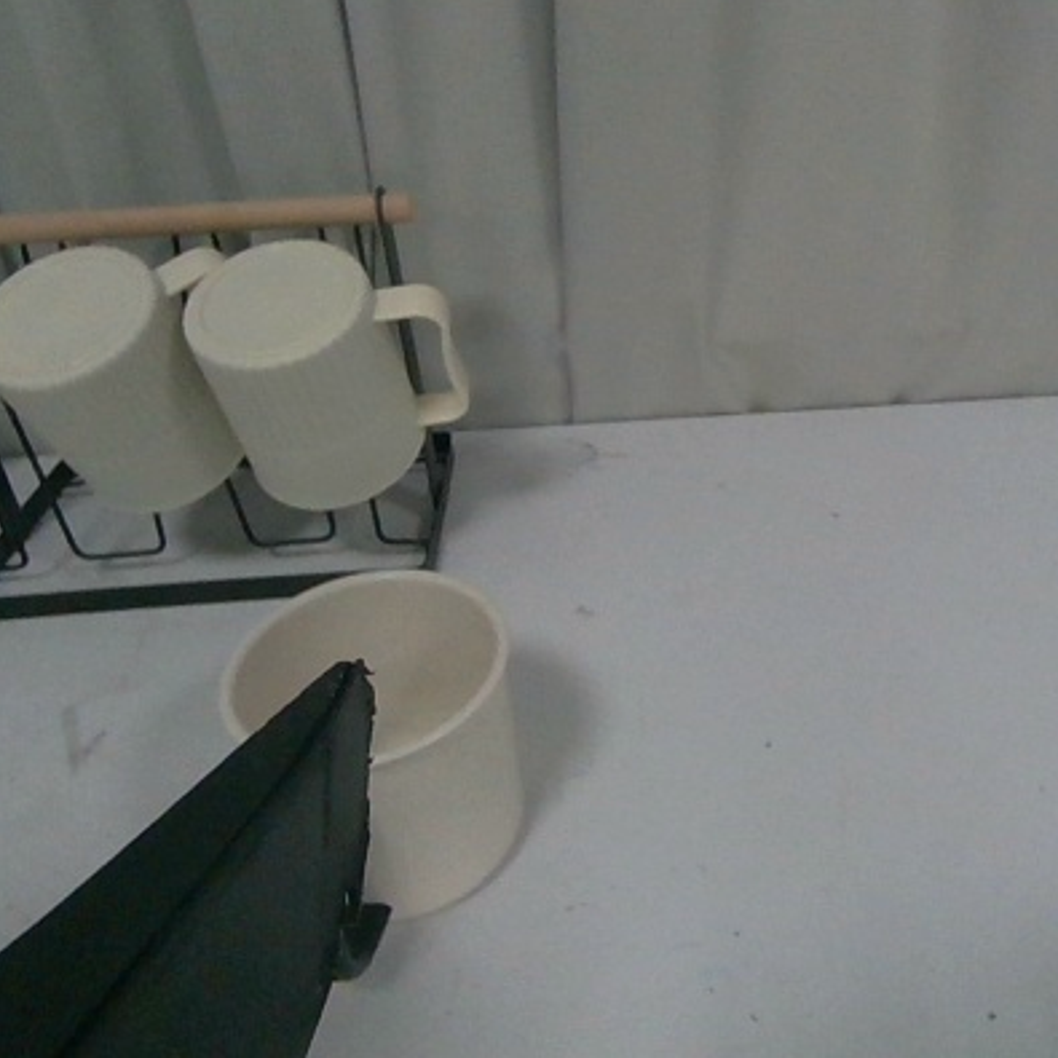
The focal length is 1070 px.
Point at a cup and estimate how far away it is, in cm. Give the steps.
Location: (427, 641)
Edges: (300, 596), (508, 848)
Span in pixels = √((508 - 300)² + (848 - 596)²) = 327 px
Real span ≈ 11.6 cm
Depth = focal length × real span / span in pixels = 1070 × 11.6 / 327 = 38.0 cm
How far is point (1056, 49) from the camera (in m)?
0.52
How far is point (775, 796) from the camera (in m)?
0.41
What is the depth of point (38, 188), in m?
0.53
